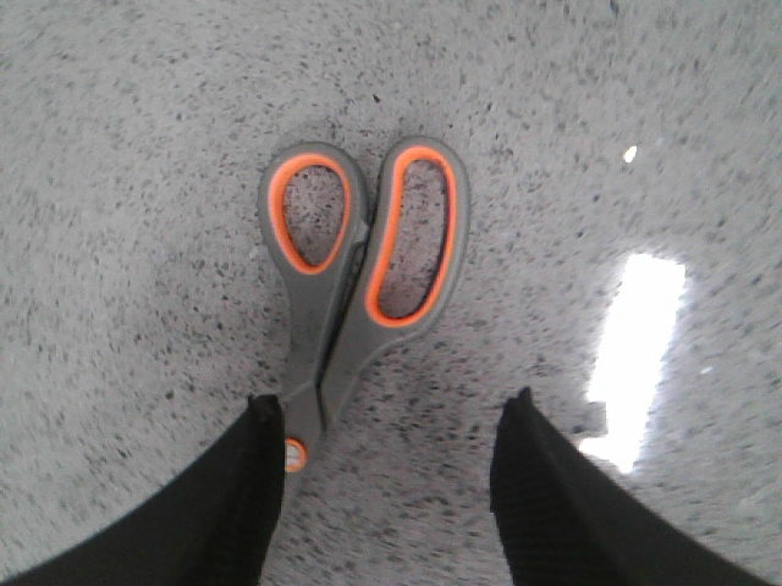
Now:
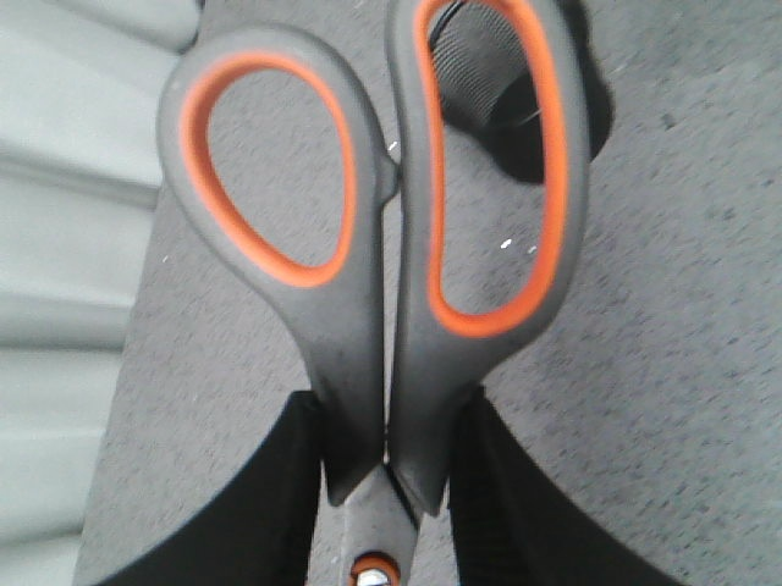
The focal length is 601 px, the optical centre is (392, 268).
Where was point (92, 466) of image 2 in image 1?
out of view
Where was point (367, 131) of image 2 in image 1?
moved
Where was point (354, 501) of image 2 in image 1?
moved
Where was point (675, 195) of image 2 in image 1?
out of view
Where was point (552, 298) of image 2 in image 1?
moved
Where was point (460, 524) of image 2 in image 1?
on the gripper
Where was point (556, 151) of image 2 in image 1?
moved
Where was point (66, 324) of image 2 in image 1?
out of view
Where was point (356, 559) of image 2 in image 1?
moved
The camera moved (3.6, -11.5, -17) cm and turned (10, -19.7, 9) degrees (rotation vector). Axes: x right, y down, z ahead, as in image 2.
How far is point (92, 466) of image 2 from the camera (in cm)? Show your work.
In image 1: out of view, so can't triangulate
Depth ≈ 53.9 cm
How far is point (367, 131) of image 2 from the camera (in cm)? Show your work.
In image 1: it moved, so can't triangulate
Depth ≈ 10.0 cm
